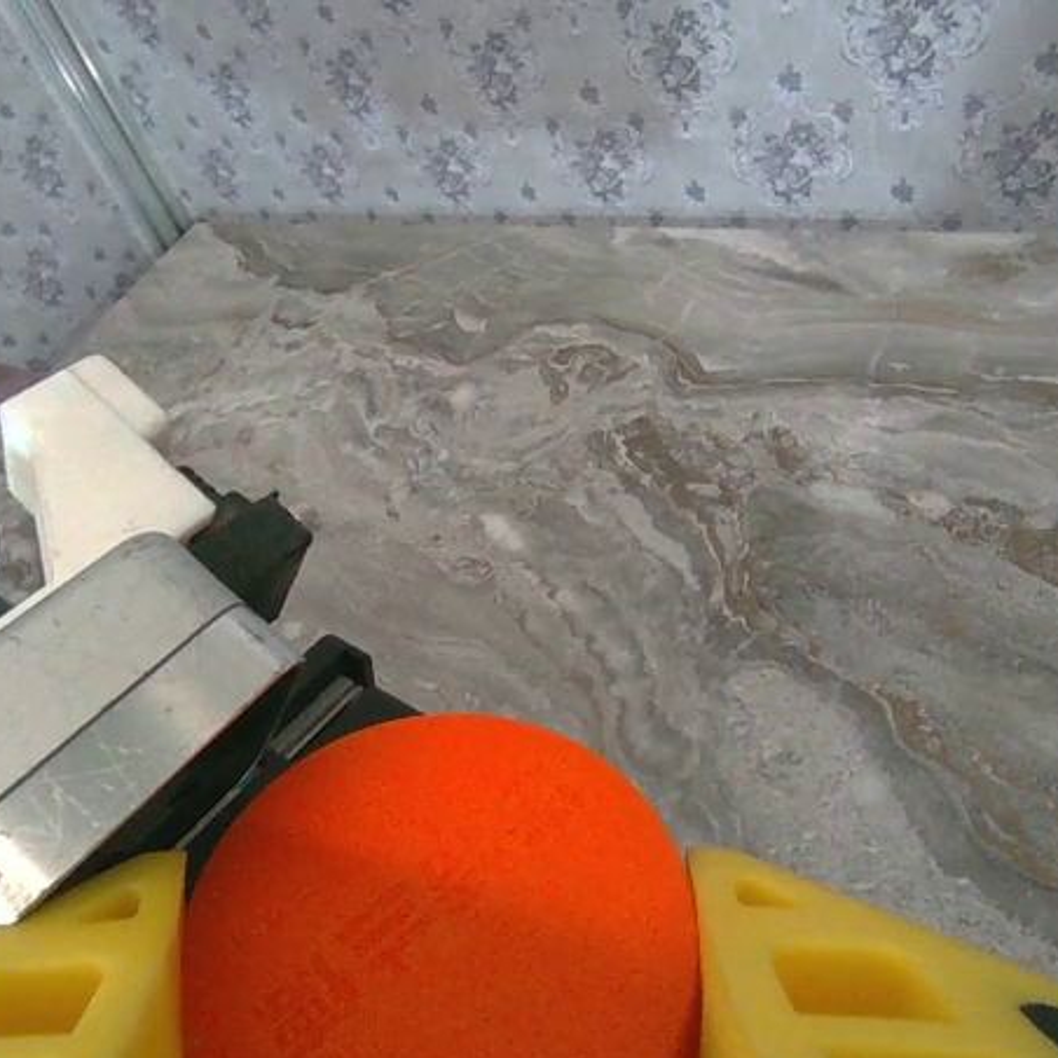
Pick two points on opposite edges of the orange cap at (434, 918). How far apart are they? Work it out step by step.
True size ~ 4.4 cm
Endpoints: (186, 918), (694, 918)
Size in the image = 694 - 186 = 508 px
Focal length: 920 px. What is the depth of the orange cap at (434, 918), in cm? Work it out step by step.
Depth = focal length * true size / size in the image = 920 * 4.4 / 508 = 8.0 cm
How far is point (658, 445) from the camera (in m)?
0.454
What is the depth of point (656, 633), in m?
0.387
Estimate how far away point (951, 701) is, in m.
0.328
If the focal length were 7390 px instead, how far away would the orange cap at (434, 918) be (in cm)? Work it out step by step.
Depth = focal length * true size / size in the image = 7390 * 4.4 / 508 = 64.0 cm
